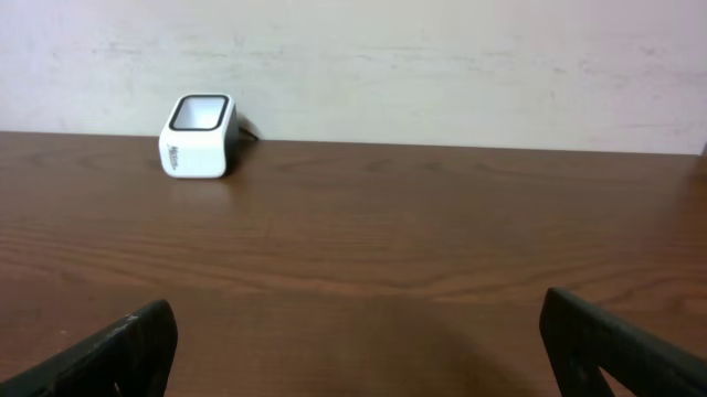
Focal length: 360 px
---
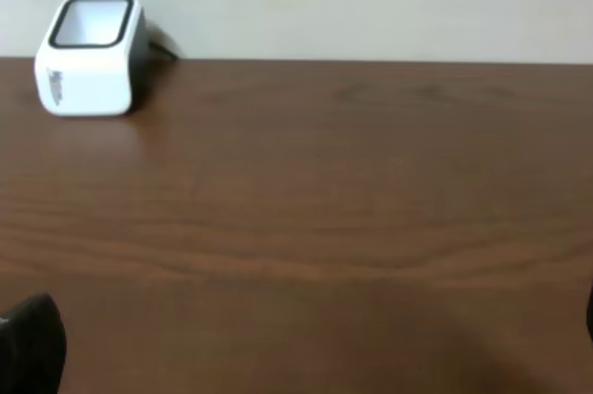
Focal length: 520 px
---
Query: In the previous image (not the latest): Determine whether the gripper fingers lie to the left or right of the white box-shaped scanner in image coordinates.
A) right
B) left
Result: A
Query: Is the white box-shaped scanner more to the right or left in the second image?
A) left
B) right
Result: A
